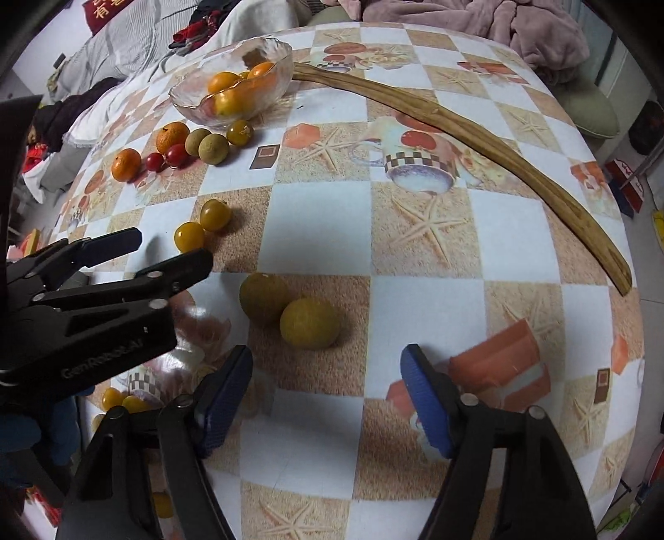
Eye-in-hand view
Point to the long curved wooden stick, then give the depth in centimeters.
(485, 145), 13.9 cm
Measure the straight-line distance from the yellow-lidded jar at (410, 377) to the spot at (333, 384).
I can't answer that: there isn't a yellow-lidded jar in the photo.
